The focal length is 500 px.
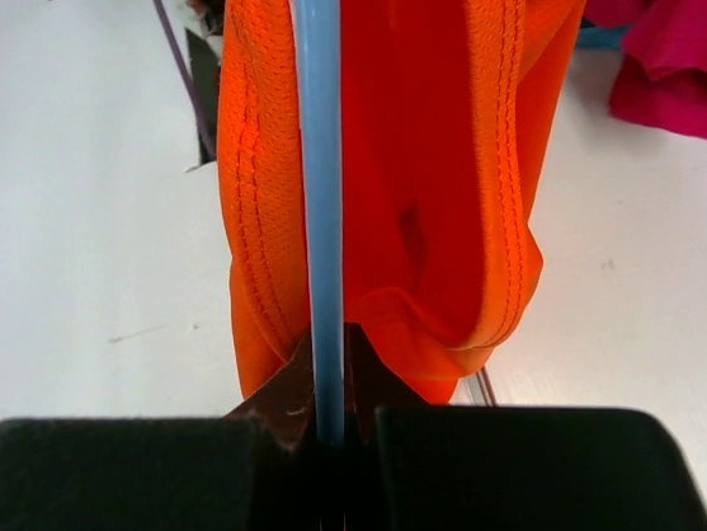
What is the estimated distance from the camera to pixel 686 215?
39.3 centimetres

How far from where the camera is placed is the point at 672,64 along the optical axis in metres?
0.310

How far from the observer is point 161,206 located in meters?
0.504

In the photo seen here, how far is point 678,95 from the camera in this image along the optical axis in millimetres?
406

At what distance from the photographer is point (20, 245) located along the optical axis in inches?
20.72

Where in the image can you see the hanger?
(315,139)

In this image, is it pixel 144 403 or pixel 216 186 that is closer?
pixel 144 403

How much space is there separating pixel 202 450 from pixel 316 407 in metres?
0.055

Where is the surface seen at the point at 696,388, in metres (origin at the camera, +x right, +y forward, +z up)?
(0.238, 0.352, -0.085)

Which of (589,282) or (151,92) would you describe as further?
(151,92)

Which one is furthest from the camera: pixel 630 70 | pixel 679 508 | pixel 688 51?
pixel 630 70

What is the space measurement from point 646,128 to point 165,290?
450mm

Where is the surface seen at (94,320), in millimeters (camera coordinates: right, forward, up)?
(-250, 473, -53)

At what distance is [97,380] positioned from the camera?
45.0 cm

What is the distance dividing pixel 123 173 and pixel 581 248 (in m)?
0.459

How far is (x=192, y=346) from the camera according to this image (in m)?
0.441

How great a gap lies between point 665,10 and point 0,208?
648mm

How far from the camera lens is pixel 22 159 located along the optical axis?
0.572m
